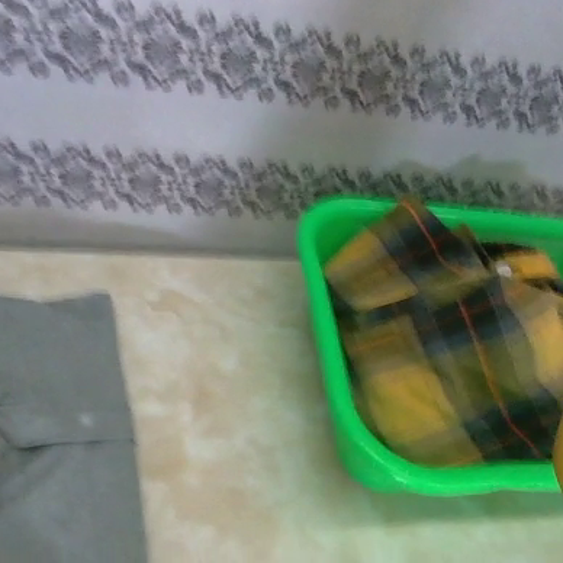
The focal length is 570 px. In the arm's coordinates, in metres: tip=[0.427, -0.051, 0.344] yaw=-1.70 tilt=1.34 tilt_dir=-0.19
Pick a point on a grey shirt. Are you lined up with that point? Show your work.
Grey shirt: at (34, 389)
Going straight down, the gripper lands: below the picture
Gap right in the picture ≈ -0.095 m
Gap up in the picture ≈ 0.176 m
Picture right, in the arm's axes = (cos(yaw), sin(yaw)) = (cos(-1.70), sin(-1.70)) = (-0.129, -0.992)
Picture up, in the arm's axes = (-sin(yaw), cos(yaw)) = (0.992, -0.129)
Move = gap right · picture right + gap up · picture up = -0.095 · (-0.129, -0.992) + 0.176 · (0.992, -0.129) = (0.187, 0.072) m
Target = tip + move = (0.427, -0.051) + (0.187, 0.072) = (0.614, 0.021) m
Distance to move = √(0.187² + 0.072²) = 0.200 m
Lined up (within 0.02 m)? 0.200 ≥ 0.02, so no
